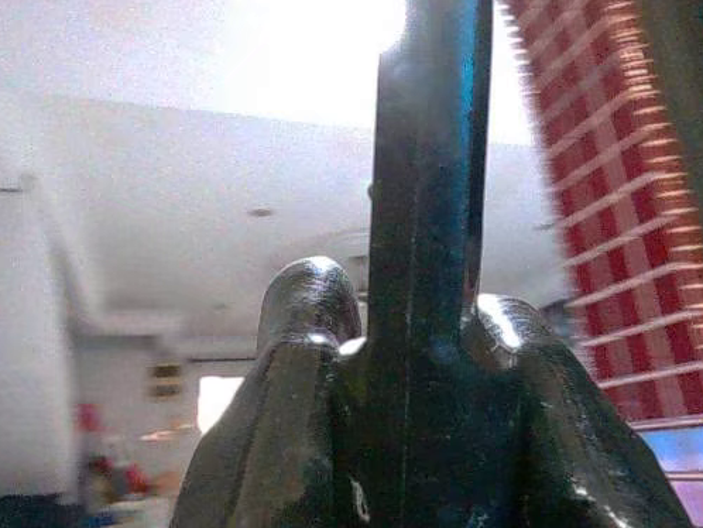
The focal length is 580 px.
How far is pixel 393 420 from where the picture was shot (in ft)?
0.21

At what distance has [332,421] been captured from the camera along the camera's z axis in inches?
2.61

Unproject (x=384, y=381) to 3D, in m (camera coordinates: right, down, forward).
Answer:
(0.004, 0.013, 0.064)

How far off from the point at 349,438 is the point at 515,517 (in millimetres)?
21

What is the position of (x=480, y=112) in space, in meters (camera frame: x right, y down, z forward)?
(0.014, -0.017, 0.064)

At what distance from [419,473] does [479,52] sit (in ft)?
0.15

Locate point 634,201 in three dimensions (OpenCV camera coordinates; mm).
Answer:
(314, -69, 636)

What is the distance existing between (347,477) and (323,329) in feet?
0.06

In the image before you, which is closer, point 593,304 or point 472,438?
point 472,438

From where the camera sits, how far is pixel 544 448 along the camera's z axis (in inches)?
2.43

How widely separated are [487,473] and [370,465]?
1.3 centimetres

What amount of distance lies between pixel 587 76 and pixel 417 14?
2.389 feet

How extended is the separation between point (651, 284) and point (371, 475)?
623 mm

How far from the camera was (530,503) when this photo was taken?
62 mm

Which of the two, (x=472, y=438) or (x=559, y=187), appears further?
(x=559, y=187)

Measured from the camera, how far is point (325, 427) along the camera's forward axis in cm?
6.3

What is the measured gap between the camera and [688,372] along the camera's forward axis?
55.6cm

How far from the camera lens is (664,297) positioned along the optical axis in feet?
1.93

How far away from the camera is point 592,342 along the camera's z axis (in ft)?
2.23

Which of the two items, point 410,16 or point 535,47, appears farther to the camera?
point 535,47

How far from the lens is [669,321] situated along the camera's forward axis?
1.898 feet
